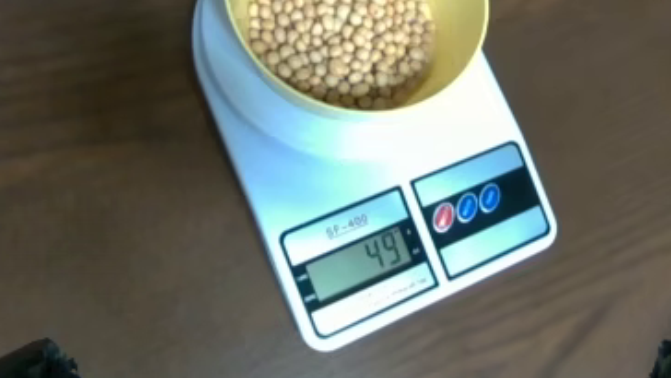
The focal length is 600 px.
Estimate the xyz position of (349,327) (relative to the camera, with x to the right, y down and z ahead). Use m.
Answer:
(0.007, 0.067, 0.294)

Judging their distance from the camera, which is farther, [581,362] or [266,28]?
[581,362]

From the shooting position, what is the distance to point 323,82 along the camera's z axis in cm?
28.2

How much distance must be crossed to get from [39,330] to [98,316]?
26mm

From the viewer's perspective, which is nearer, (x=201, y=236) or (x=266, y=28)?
(x=266, y=28)

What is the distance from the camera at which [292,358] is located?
30.1 centimetres

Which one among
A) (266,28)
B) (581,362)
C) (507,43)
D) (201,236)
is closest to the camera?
(266,28)

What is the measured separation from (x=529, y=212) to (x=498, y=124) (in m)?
0.05

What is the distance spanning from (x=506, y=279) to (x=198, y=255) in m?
0.17

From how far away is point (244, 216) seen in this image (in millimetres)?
313

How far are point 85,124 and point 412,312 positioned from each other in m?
0.19

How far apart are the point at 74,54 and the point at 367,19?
0.504 ft

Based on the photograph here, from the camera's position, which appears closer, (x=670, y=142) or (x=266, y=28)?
(x=266, y=28)

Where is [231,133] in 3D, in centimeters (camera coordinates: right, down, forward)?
(-5.1, -2.7, 29.8)

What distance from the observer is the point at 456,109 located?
12.62 inches

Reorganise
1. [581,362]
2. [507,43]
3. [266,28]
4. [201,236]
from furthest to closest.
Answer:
[507,43] > [581,362] > [201,236] > [266,28]

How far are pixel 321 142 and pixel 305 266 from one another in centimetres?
6.0

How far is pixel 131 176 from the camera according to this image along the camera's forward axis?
30.7 centimetres

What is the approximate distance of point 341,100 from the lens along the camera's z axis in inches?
11.12

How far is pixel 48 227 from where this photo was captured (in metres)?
0.29

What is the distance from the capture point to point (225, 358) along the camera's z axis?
0.30m

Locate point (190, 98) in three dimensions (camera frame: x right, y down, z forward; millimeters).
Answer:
(-76, -48, 321)

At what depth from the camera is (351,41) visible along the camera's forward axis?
287mm
